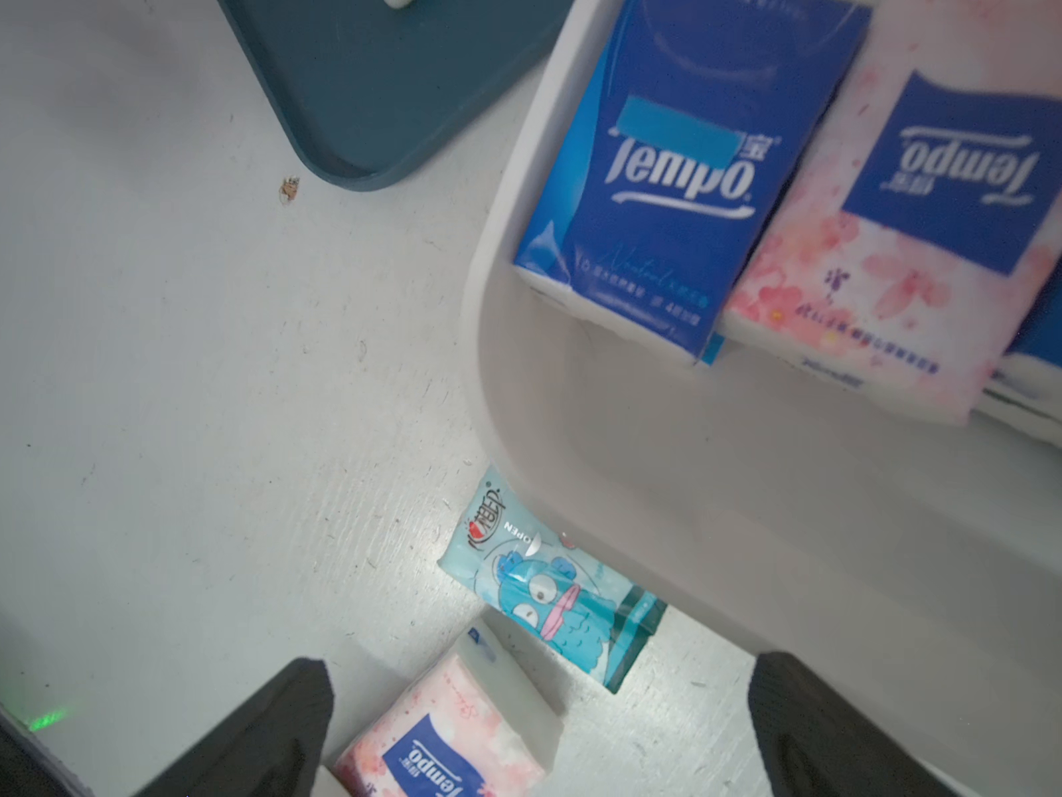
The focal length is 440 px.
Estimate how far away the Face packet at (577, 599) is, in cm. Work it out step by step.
Actual size ≈ 7.6 cm
Endpoints: (463, 514), (641, 648)
Apparent size = √((641 − 463)² + (648 − 514)²) = 223 px
Distance from the camera = focal length × actual size ÷ apparent size = 440 × 7.6 ÷ 223 = 15.0 cm
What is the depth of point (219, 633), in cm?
21.5
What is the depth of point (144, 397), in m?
0.222
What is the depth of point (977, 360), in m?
0.091
